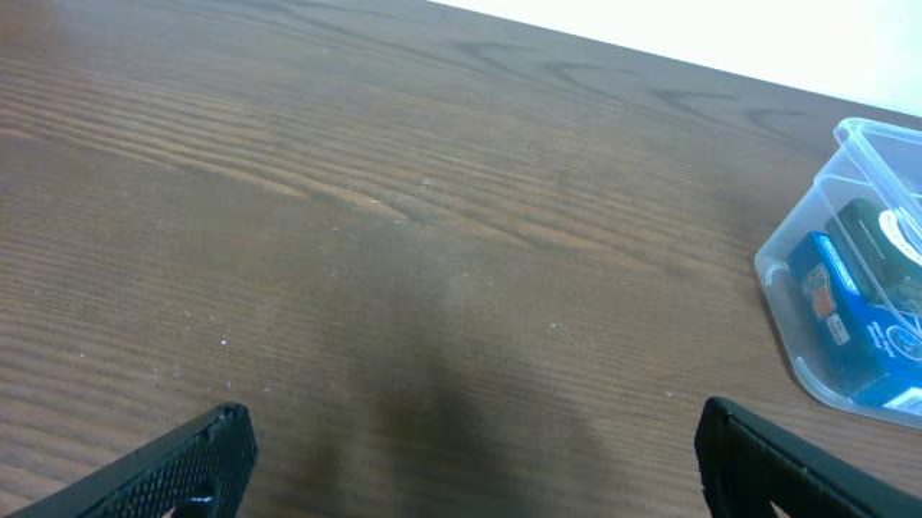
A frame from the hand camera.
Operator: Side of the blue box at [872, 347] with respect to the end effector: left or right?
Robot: Right
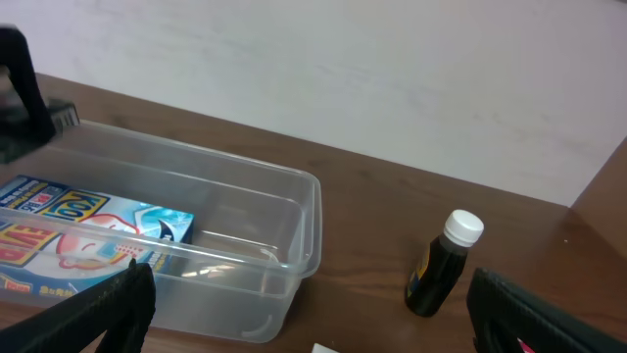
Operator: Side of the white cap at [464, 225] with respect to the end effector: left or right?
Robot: Right
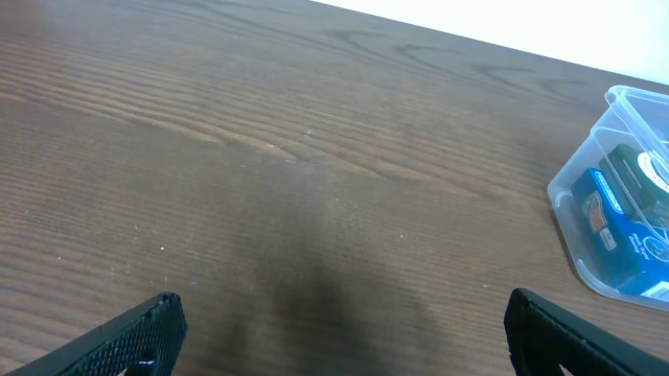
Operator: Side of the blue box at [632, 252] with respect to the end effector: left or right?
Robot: Right
